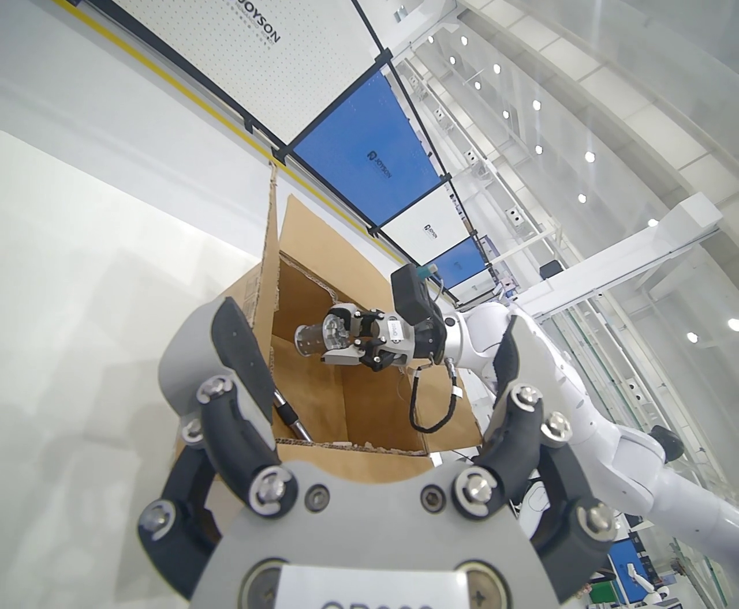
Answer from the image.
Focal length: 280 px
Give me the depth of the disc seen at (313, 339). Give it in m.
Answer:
Somewhere near 0.37m.
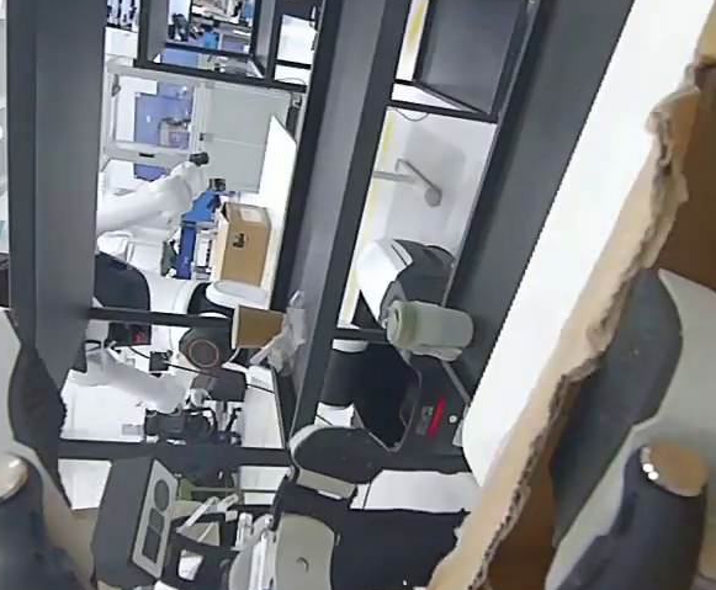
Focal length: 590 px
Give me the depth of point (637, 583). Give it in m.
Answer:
Somewhere near 0.06m.
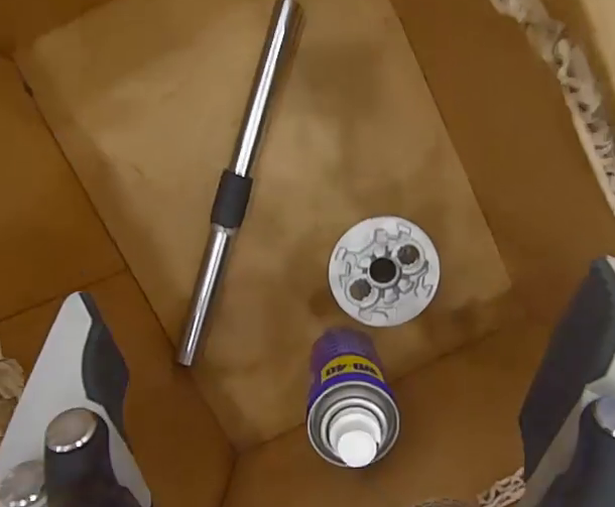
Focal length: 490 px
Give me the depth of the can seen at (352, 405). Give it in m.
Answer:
Somewhere near 0.22m.
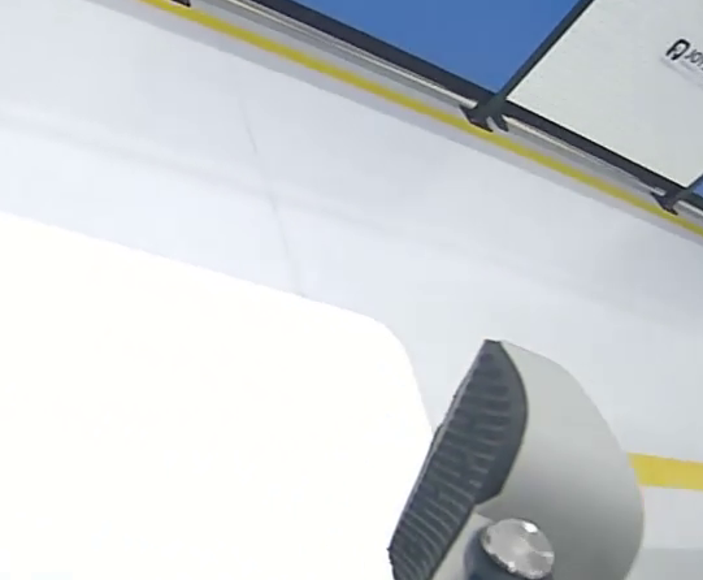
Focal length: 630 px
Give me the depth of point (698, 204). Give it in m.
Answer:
Somewhere near 3.75m.
